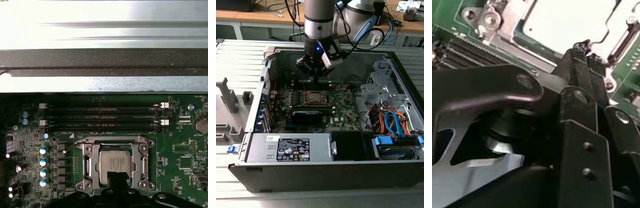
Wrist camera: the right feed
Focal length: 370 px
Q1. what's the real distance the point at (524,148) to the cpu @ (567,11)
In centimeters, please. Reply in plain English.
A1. Straight-line distance, the point at (524,148) to the cpu @ (567,11): 11.0 cm.

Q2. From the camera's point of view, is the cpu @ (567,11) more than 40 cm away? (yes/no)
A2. no

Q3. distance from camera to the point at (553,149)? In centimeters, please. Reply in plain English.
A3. The z-distance from the camera to the point at (553,149) is 9.6 cm.

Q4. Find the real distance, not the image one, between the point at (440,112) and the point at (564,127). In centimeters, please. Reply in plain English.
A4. The Euclidean distance from the point at (440,112) to the point at (564,127) measures 3.2 cm.

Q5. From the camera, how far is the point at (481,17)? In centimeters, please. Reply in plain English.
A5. The range from the camera to the point at (481,17) is 20.5 cm.

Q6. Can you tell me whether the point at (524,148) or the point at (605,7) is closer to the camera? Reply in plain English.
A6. For the point at (524,148) versus the point at (605,7), closer to the camera is the point at (524,148).

